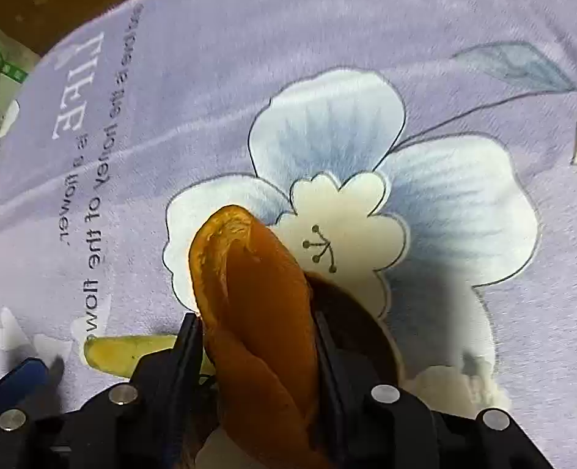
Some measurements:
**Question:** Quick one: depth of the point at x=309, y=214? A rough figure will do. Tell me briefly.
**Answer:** I'd estimate 6 inches.

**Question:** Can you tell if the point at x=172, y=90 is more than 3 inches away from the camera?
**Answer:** yes

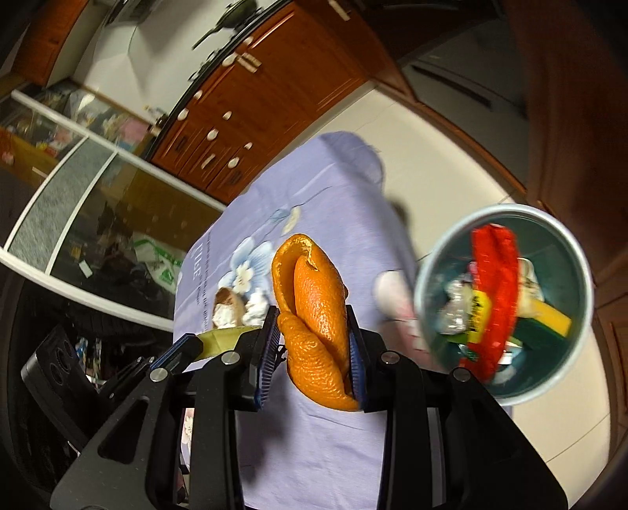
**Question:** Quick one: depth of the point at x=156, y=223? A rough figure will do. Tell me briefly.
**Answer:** I'd estimate 59 inches.

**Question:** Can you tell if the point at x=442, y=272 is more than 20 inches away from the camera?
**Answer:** no

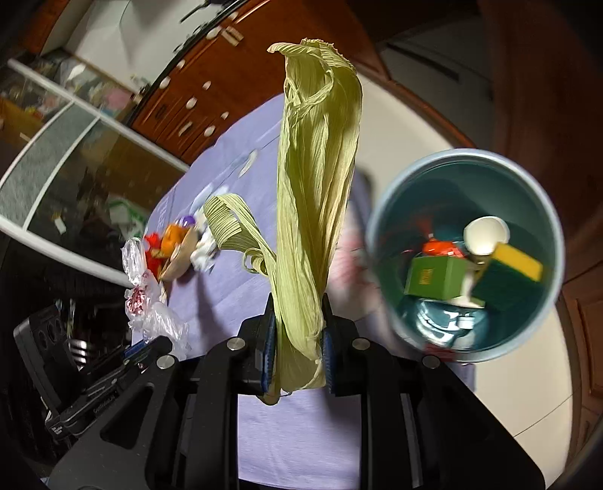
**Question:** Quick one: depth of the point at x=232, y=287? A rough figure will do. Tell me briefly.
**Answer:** I'd estimate 10 inches.

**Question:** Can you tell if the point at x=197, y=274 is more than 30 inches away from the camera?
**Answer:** no

